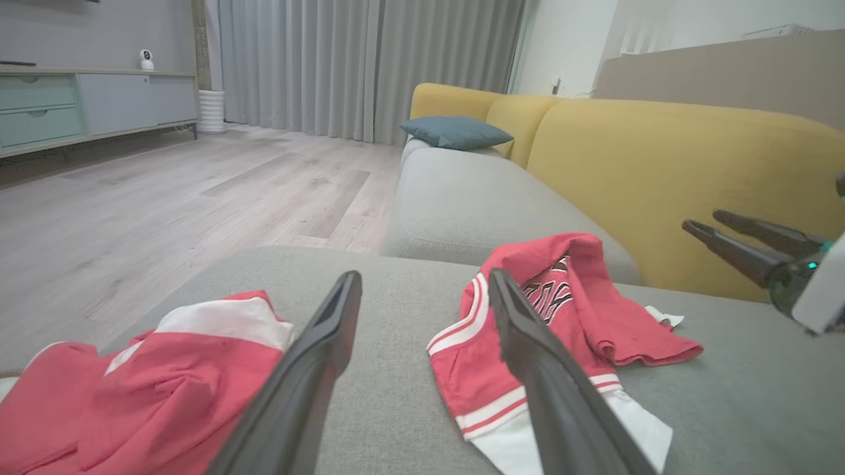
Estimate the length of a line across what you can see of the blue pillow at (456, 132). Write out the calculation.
Real size ≈ 64.9 cm
Opposite edges: (400, 125), (513, 139)
Size in the image = √((513 - 400)² + (139 - 125)²) = 114 px
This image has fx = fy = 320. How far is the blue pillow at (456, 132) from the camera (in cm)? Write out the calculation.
Distance = focal length × real size / size in the image = 320 × 64.9 / 114 = 182.2 cm
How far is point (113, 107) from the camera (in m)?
1.778
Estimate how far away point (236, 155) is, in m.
2.306
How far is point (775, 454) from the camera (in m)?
0.243
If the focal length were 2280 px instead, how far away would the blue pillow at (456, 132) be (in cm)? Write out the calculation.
Distance = focal length × real size / size in the image = 2280 × 64.9 / 114 = 1298.0 cm
